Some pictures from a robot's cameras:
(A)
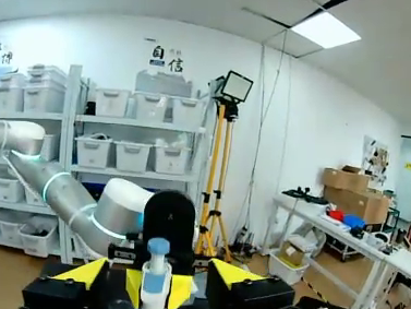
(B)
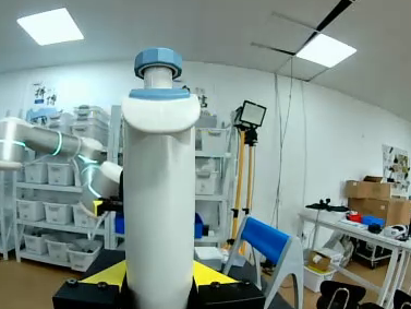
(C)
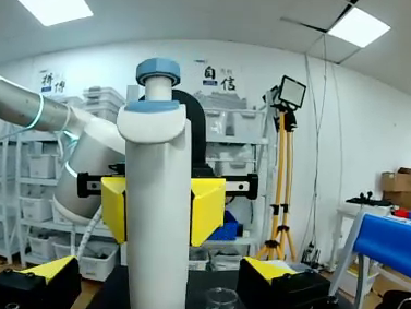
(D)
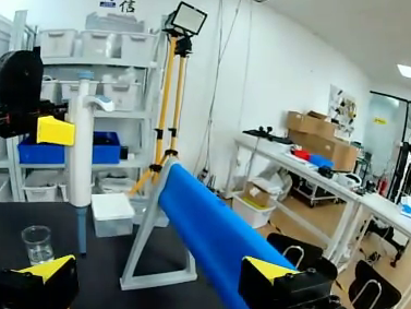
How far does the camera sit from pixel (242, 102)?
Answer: 2.86 m
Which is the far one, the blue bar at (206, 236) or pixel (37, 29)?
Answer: pixel (37, 29)
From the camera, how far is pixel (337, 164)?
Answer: 2.78 m
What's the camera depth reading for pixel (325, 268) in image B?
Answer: 1.99 m
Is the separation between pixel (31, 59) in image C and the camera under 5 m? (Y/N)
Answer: Y
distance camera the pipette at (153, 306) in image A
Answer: 0.15 m
